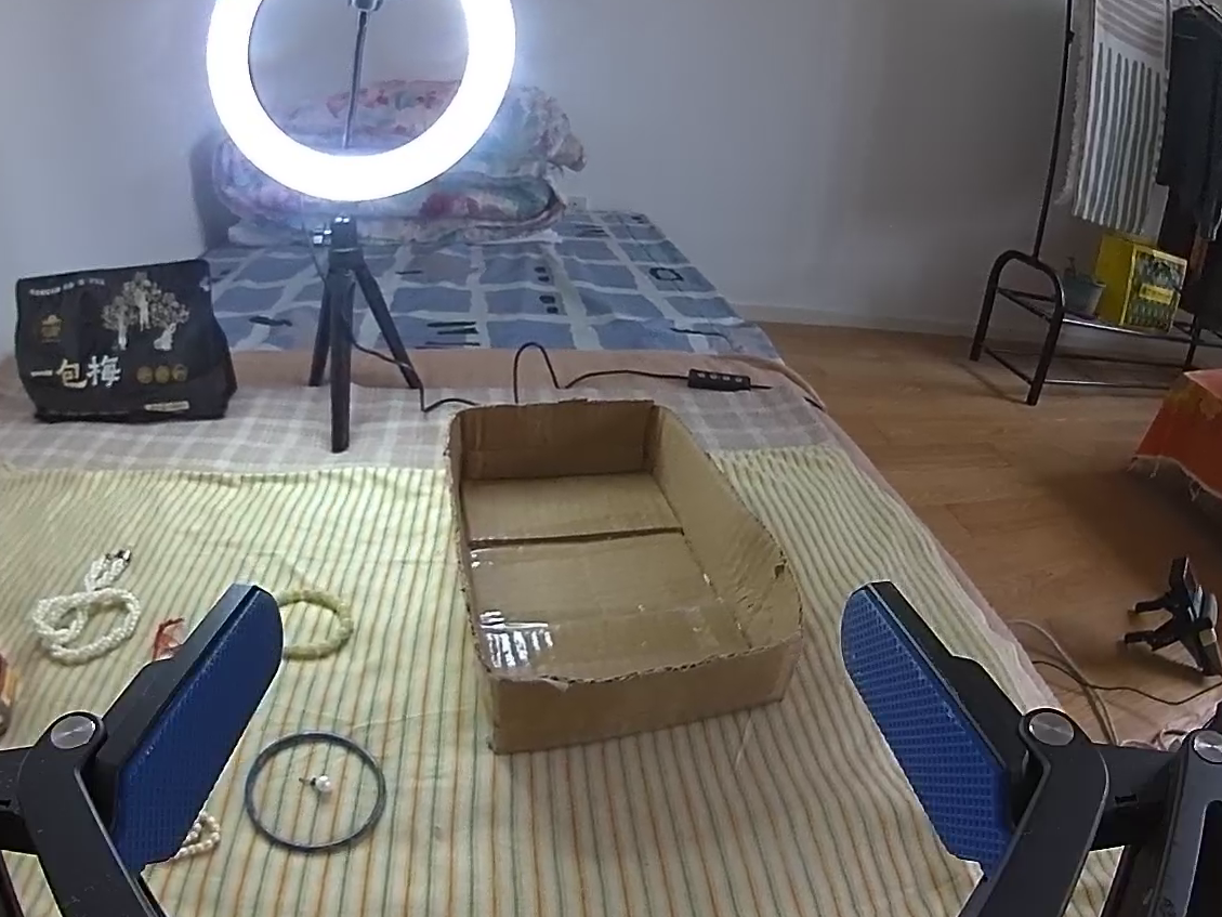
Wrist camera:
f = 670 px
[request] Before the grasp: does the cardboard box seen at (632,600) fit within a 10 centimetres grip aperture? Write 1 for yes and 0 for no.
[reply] 0
